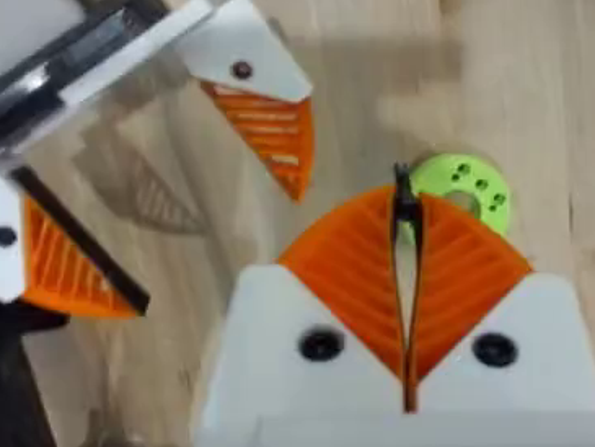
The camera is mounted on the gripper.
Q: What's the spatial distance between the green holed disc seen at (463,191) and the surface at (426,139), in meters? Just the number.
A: 0.052
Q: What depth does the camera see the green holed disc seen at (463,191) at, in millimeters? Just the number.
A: 461
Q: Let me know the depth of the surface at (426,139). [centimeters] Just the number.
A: 45.5
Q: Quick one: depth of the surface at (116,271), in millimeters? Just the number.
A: 316
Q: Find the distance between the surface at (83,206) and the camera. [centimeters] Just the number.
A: 47.5
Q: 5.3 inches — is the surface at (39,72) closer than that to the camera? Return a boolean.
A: false
